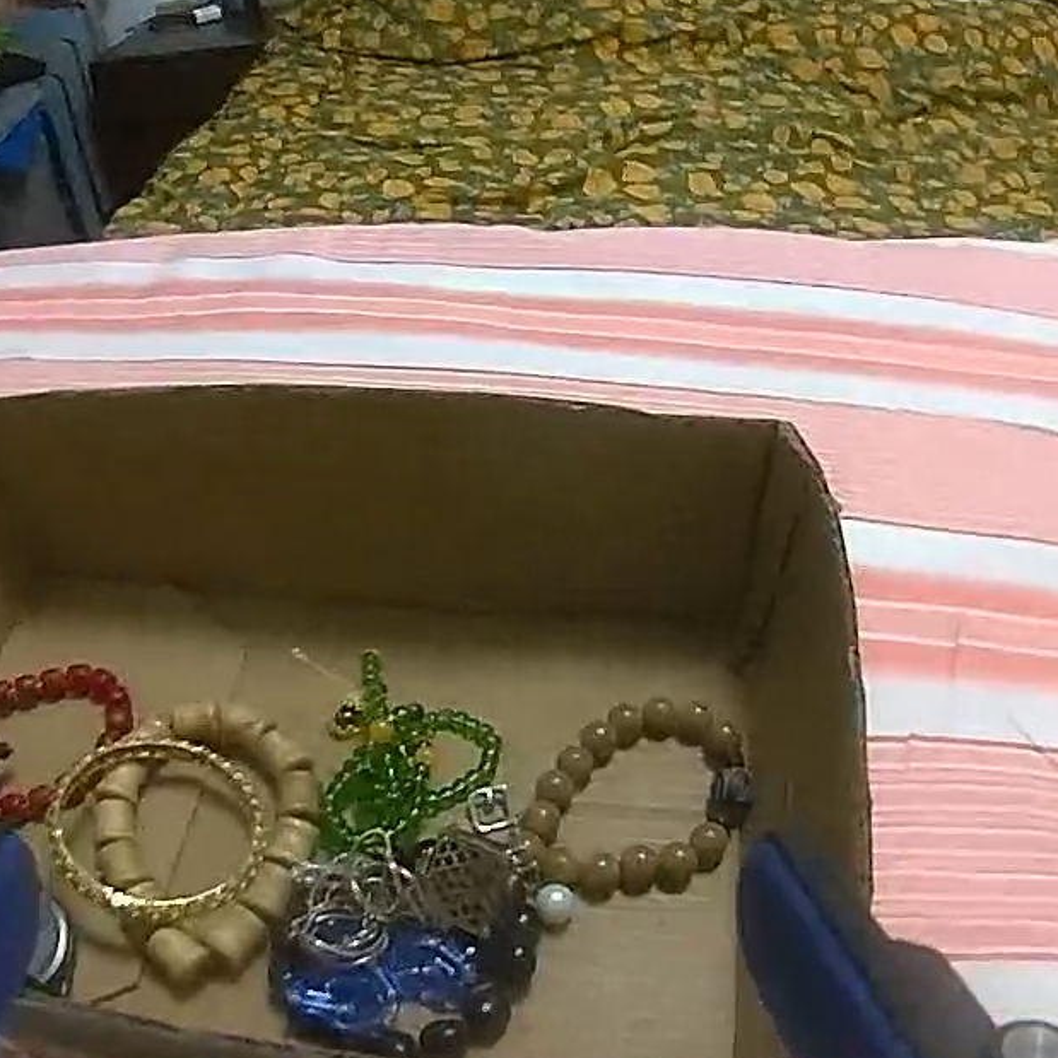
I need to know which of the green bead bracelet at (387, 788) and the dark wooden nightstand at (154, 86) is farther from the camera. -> the dark wooden nightstand
